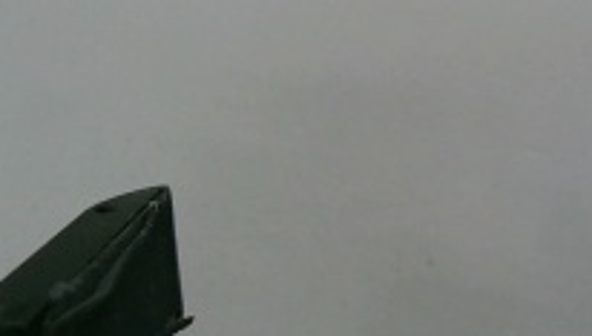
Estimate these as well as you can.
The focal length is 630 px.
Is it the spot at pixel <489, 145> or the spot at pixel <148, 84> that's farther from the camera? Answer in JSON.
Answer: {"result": "spot at pixel <148, 84>"}
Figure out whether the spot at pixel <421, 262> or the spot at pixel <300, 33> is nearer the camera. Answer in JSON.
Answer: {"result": "spot at pixel <421, 262>"}
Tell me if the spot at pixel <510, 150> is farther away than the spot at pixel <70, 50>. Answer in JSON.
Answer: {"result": false}
